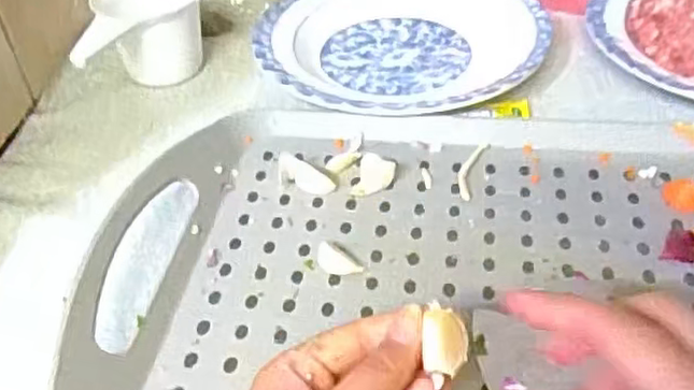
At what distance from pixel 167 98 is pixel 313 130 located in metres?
0.129

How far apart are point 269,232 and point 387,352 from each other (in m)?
0.168

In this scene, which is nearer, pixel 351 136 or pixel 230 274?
pixel 230 274

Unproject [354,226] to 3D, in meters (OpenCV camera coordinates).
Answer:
(0.004, 0.019, 0.419)

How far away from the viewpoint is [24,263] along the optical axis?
1.364ft

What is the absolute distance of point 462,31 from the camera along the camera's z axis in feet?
1.890

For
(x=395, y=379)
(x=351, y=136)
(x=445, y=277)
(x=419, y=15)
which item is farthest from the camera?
(x=419, y=15)

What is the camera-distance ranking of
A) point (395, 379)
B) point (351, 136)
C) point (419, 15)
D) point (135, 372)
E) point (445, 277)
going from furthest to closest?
point (419, 15)
point (351, 136)
point (445, 277)
point (135, 372)
point (395, 379)

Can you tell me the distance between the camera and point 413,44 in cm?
56.7

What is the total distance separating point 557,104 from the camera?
1.640 feet

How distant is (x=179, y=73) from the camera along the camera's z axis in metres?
0.542

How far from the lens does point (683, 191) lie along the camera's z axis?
1.370ft

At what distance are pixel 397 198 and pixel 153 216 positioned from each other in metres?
0.152

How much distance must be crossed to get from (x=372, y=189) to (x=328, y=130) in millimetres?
66

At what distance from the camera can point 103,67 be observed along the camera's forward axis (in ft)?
1.864

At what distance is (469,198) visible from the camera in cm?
42.8

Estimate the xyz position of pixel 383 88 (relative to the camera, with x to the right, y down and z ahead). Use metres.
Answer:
(0.027, -0.079, 0.524)

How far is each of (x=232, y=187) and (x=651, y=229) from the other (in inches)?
9.84

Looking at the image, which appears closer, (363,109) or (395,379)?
(395,379)

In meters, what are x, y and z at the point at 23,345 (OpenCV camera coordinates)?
(-0.179, 0.083, 0.382)

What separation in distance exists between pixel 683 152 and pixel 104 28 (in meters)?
0.390

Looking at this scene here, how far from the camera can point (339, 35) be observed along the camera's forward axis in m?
0.583

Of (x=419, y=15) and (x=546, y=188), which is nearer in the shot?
(x=546, y=188)
